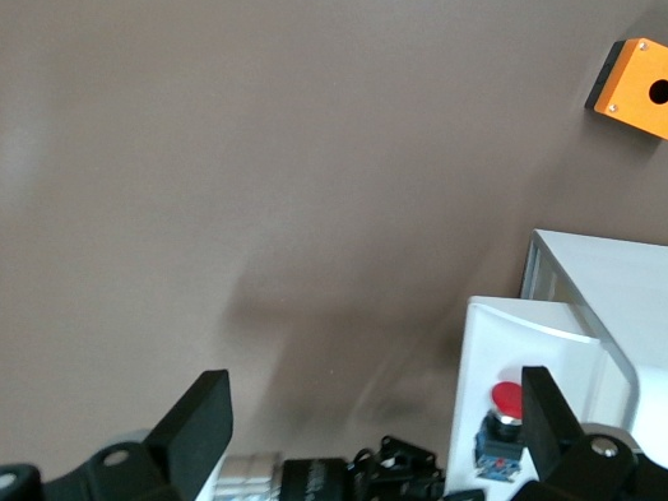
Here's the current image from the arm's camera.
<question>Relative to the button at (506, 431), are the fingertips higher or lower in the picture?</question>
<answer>Higher</answer>
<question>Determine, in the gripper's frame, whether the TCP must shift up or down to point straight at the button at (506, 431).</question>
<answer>Down</answer>
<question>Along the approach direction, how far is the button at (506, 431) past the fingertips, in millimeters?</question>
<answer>218 mm</answer>
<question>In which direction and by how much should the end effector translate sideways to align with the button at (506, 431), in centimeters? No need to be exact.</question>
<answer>Right: 9 cm</answer>
